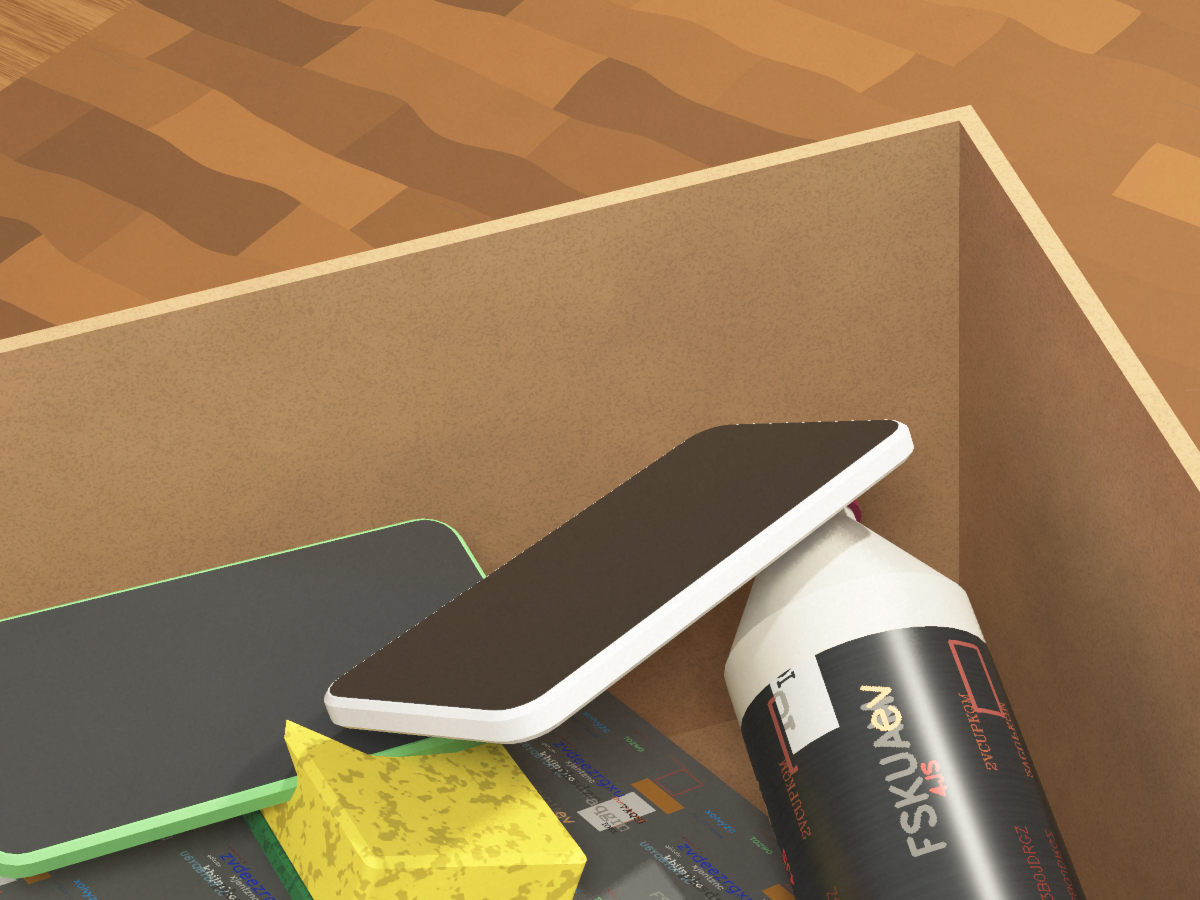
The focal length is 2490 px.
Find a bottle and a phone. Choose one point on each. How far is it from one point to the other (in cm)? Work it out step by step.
Bottle: at (886, 732), depth: about 59.2 cm
Phone: at (615, 582), depth: about 58.9 cm
Gap across the image: about 7.4 cm
Depth gap = 59.2 - 58.9 = 0.3 cm
Distance = sqrt(gap across the image^2 + depth gap^2) = sqrt(7.4^2 + 0.3^2) = 7.4 cm
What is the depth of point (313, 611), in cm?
63.6
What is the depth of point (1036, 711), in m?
0.738
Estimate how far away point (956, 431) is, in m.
0.745
